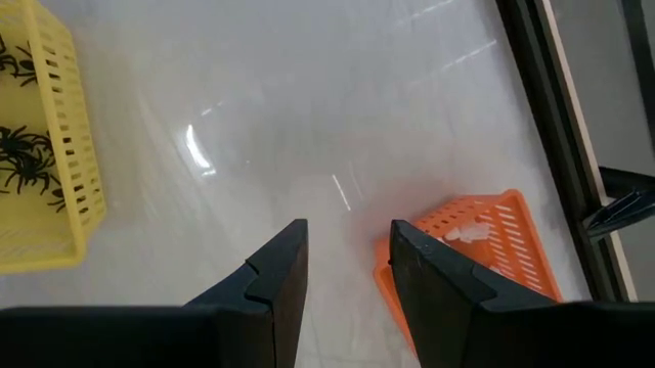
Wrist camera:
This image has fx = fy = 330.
Q1. Would pulling the yellow basket near (44, 235) to the left bring it closer to the centre of the photo?
A1. No.

Q2. Taking leftward in the camera view as positive, is the sideways position of the spider near (31, 167) minus that of the gripper negative or positive?
A2. Positive.

Q3. Someone sees this photo directly on a screen. Which half, left or right, should they look at to find the part of the orange basket near (508, 251)?
A3. Right.

